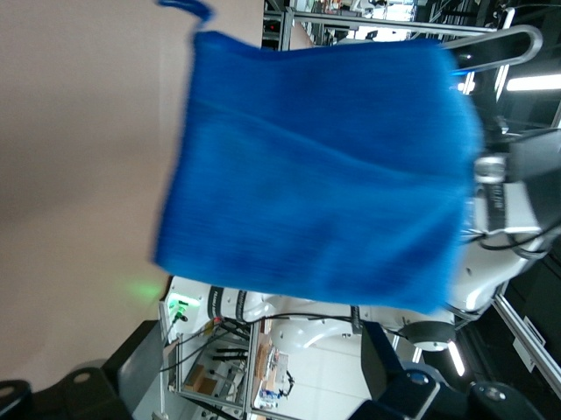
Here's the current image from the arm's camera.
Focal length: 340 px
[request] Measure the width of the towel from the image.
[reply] 13.8 cm.
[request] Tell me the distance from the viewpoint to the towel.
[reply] 15.8 cm.
